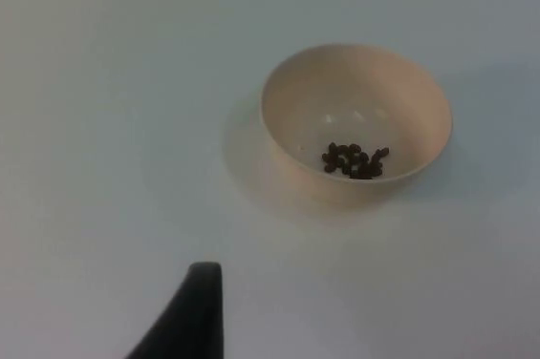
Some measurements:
Is the bowl's width bigger than 20cm? Reply YES or NO. -> NO.
